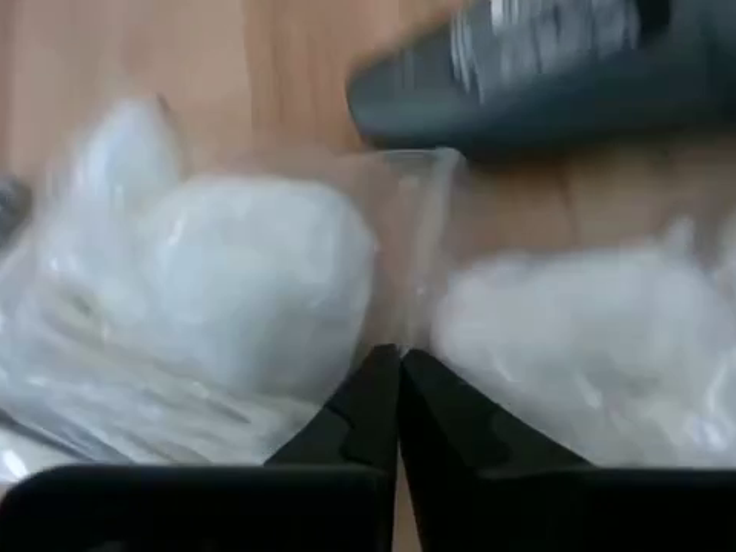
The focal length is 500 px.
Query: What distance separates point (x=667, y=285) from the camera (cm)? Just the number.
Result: 9.3
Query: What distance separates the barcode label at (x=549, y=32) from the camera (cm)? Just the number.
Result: 9.4
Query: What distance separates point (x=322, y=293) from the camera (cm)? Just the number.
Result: 11.5
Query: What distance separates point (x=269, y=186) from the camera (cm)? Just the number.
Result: 12.7
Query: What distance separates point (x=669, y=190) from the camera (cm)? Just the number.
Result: 11.3
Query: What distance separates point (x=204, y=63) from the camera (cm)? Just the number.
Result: 15.1
